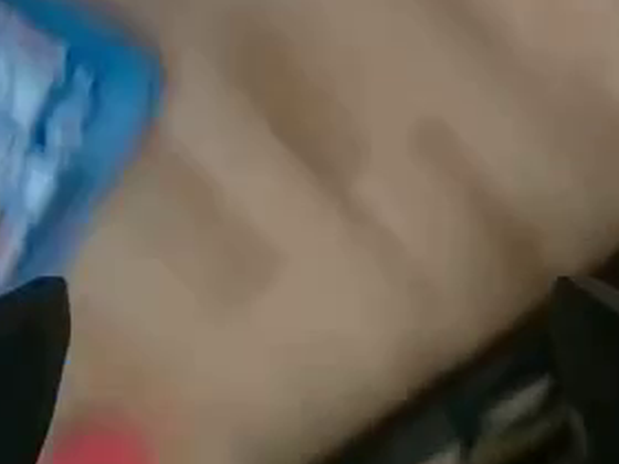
From the lens, the surface at (149, 348) is about 0.321 m away.
Between the surface at (208, 104) and the surface at (144, 460), the one closer to the camera is the surface at (208, 104).
The estimated depth of the surface at (343, 350) from the camera is 0.317 m.
The depth of the surface at (474, 226) is 0.299 m.
The estimated depth of the surface at (403, 199) from the camera is 0.297 m.
The camera sees the surface at (332, 1) at a depth of 0.277 m.
